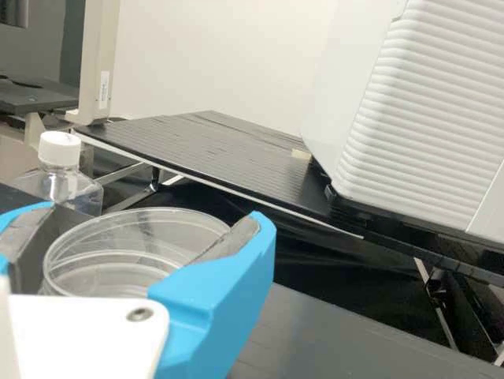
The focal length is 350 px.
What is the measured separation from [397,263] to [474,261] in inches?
16.02

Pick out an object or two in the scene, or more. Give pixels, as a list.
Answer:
- dish (107, 277)
- lid (170, 218)

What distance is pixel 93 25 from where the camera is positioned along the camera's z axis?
0.435 m

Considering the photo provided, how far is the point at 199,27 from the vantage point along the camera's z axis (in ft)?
3.886

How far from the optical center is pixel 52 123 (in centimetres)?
49.4

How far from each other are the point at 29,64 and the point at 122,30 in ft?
1.075

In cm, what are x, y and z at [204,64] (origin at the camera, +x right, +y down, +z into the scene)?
(-15.9, -42.3, 121.6)

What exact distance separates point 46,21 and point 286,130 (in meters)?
0.869

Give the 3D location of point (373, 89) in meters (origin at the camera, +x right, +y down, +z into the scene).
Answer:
(0.113, -0.092, 0.330)

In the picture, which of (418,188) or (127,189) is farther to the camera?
(127,189)

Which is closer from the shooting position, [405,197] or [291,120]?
[405,197]

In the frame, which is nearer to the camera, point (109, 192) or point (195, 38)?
point (109, 192)

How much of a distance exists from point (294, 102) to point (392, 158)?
883 millimetres

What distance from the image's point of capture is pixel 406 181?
13.37 inches

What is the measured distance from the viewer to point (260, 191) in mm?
448

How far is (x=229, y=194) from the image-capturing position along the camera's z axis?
92.7 centimetres

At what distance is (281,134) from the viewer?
1045mm

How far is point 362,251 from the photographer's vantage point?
0.816 m
